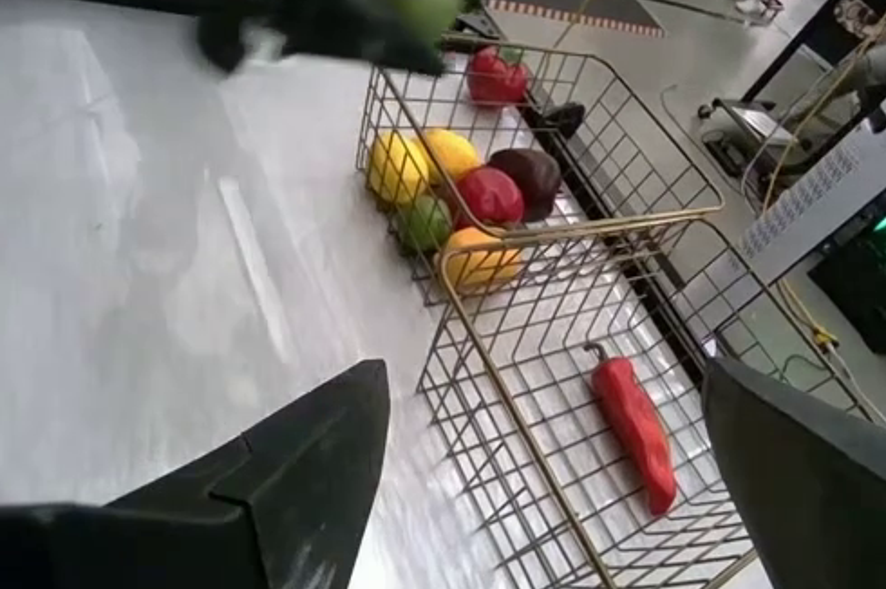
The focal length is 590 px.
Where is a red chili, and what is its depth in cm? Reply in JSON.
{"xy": [633, 427], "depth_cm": 45.9}
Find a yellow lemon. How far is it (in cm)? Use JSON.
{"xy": [395, 163], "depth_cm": 50.5}
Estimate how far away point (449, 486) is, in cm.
39.6
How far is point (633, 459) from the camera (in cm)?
45.9
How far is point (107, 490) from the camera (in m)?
0.31
